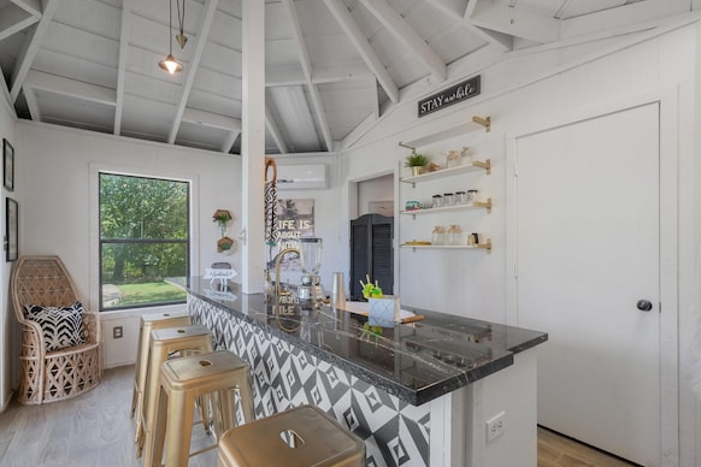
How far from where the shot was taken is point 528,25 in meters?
2.40

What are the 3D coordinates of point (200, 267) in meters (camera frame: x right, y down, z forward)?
(-1.86, 0.43, 4.46)

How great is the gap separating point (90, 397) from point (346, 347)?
10.2ft

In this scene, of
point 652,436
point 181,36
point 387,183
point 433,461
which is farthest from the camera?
point 387,183

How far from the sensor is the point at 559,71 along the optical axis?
2.44 metres

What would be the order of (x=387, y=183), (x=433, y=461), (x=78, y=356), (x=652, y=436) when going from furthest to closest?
(x=387, y=183) > (x=78, y=356) > (x=652, y=436) > (x=433, y=461)

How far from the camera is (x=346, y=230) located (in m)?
4.48

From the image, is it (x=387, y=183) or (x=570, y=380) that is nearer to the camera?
(x=570, y=380)

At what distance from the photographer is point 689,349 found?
1.72 meters

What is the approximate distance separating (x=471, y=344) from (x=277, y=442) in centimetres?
72

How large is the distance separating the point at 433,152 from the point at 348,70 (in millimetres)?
1116

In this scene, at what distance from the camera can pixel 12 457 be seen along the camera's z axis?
7.30 feet

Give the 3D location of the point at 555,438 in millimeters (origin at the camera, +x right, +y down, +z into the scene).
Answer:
(1402, 1402, 2380)

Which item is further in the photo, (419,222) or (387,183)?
(387,183)

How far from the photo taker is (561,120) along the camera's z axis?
2417 mm

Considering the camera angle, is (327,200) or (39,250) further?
(327,200)

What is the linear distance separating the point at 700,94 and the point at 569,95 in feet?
2.20

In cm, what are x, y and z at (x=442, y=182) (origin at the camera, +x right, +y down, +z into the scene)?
(84, -46, 326)

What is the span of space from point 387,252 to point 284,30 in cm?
233

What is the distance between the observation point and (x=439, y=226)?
3.21 m

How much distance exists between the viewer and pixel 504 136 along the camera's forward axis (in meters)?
2.76

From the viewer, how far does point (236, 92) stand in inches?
150

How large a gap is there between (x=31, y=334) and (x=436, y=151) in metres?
3.86
